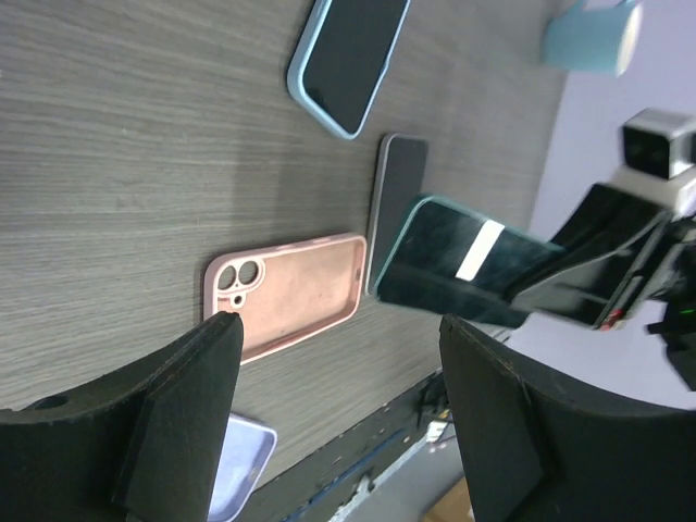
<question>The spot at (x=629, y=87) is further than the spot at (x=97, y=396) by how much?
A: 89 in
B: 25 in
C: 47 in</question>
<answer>B</answer>
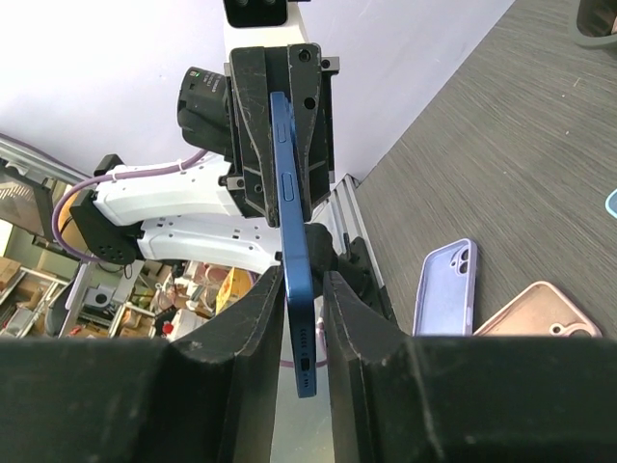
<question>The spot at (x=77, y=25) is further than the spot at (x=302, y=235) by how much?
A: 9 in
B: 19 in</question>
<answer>B</answer>
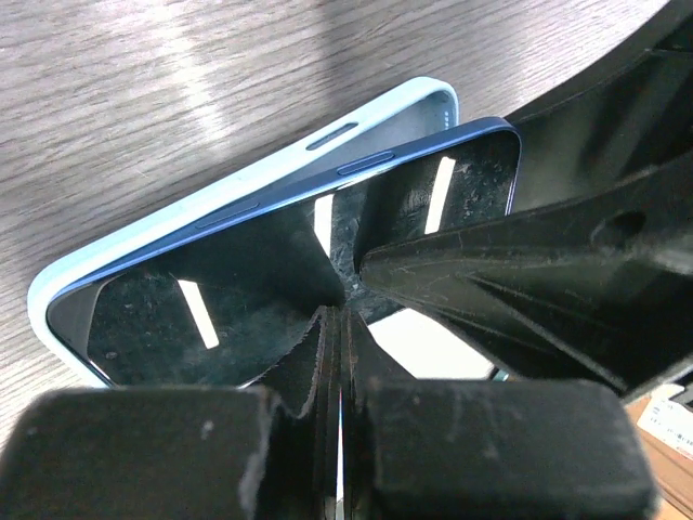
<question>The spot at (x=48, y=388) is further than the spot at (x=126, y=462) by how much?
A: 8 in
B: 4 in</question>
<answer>B</answer>
